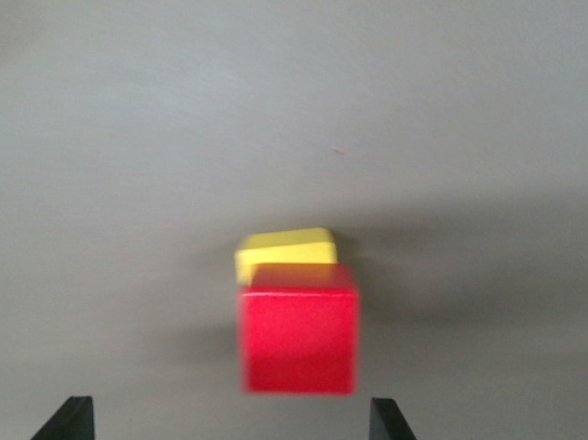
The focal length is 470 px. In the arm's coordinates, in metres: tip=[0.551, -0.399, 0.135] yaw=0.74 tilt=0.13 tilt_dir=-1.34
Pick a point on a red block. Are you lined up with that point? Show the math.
Red block: at (299, 337)
Going straight down, the gripper lands at: (247, 343)
Error right in the image ≈ 0.024 m
Error up in the image ≈ 0.003 m
Image right, in the arm's axes = (cos(yaw), sin(yaw)) = (cos(0.74), sin(0.74)) = (0.738, 0.674)
Image up, in the arm's axes = (-sin(yaw), cos(yaw)) = (-0.674, 0.738)
Move = error right · image right + error up · image up = 0.024 · (0.738, 0.674) + 0.003 · (-0.674, 0.738) = (0.016, 0.018) m
New position = tip + move = (0.551, -0.399) + (0.016, 0.018) = (0.567, -0.381) m
Length of the move = √(0.016² + 0.018²) = 0.024 m
Lined up (within 0.02 m)? 0.024 ≥ 0.02, so no
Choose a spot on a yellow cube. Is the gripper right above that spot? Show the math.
Yellow cube: at (289, 252)
Going straight down, the gripper lands at: (247, 343)
Error right in the image ≈ 0.019 m
Error up in the image ≈ 0.028 m
Image right, in the arm's axes = (cos(yaw), sin(yaw)) = (cos(0.74), sin(0.74)) = (0.738, 0.674)
Image up, in the arm's axes = (-sin(yaw), cos(yaw)) = (-0.674, 0.738)
Move = error right · image right + error up · image up = 0.019 · (0.738, 0.674) + 0.028 · (-0.674, 0.738) = (-0.005, 0.033) m
New position = tip + move = (0.551, -0.399) + (-0.005, 0.033) = (0.546, -0.366) m
Length of the move = √((-0.005)² + 0.033²) = 0.033 m
Lined up (within 0.02 m)? 0.033 ≥ 0.02, so no
